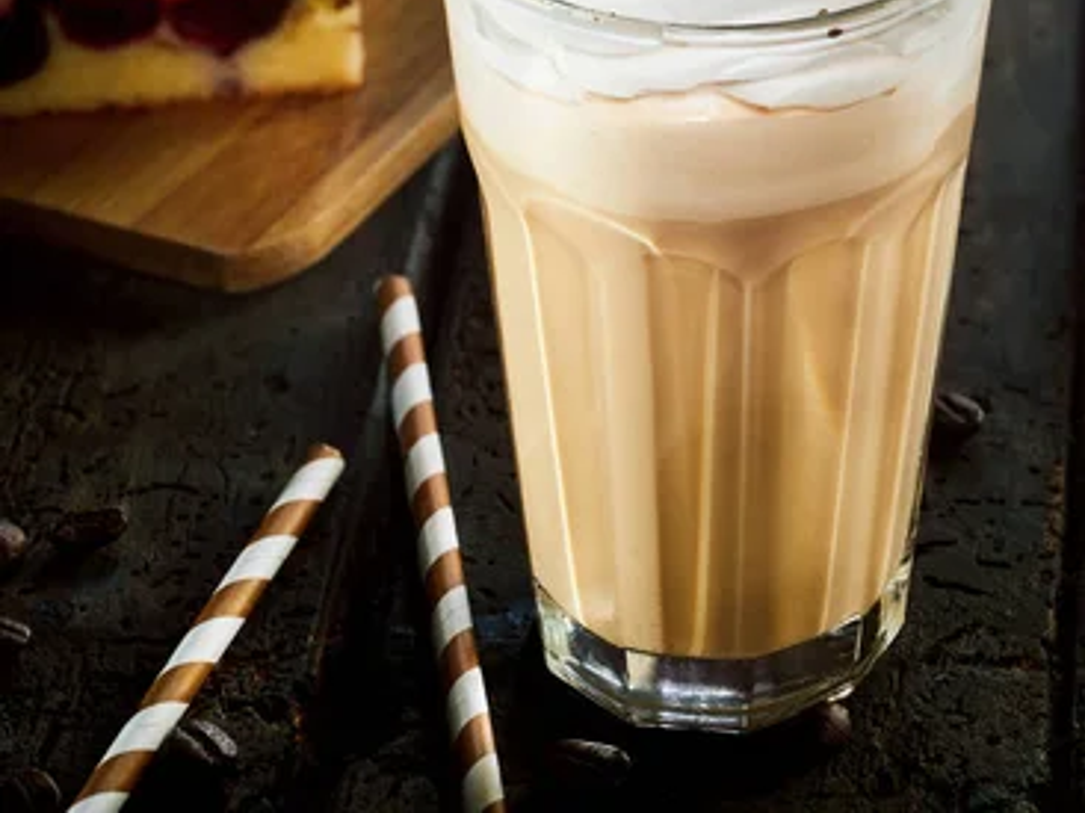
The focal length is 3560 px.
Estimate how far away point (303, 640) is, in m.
0.623
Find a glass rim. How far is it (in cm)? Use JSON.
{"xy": [711, 28], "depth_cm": 51.9}
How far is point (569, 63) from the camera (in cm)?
53.1
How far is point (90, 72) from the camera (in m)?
0.777
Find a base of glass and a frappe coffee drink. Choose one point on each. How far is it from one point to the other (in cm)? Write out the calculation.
Base of glass: pixel (719, 678), depth ≈ 61.4 cm
Frappe coffee drink: pixel (716, 196), depth ≈ 54.3 cm
Offset across the image ≈ 8.3 cm
Depth offset = 61.4 − 54.3 = 7.1 cm
Distance = √(offset across the image² + depth offset²) = √(8.3² + 7.1²) = 10.9 cm
